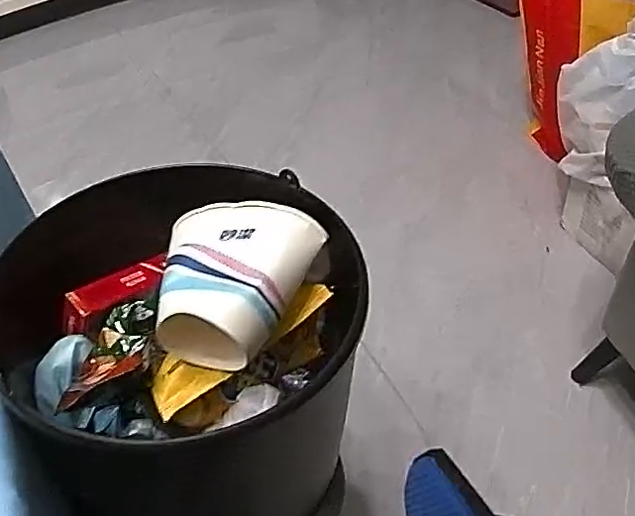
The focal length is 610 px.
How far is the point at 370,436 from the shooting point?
72.5 centimetres

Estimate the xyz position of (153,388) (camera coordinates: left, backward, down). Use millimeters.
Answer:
(89, -323, 72)

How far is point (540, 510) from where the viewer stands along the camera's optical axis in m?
0.649

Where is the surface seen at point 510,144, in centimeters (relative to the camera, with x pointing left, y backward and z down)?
(-40.0, -118.8, -22.8)

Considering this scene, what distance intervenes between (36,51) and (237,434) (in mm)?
1699

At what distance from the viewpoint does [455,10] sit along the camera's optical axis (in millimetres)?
1712

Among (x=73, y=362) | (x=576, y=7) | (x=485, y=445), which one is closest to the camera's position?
(x=73, y=362)

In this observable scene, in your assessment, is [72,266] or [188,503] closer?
[188,503]

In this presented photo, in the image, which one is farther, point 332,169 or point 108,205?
point 332,169

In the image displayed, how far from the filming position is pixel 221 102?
1.303 meters

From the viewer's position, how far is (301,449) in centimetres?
30.1

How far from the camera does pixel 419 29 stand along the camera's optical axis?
1592mm

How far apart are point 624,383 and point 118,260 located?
0.703 metres

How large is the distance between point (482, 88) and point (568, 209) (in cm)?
48.6

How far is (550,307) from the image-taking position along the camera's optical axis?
2.870 feet

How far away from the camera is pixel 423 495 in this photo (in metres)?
0.106

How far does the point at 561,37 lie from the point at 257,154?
0.629 meters

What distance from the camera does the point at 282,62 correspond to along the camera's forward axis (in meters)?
1.445

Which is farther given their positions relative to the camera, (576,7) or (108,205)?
(576,7)

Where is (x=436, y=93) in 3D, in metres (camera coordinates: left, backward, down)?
(-0.279, -1.328, -0.364)

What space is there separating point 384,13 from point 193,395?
159.7 cm

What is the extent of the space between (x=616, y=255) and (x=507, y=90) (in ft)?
1.947

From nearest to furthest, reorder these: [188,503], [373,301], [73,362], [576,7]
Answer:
[188,503] < [73,362] < [373,301] < [576,7]
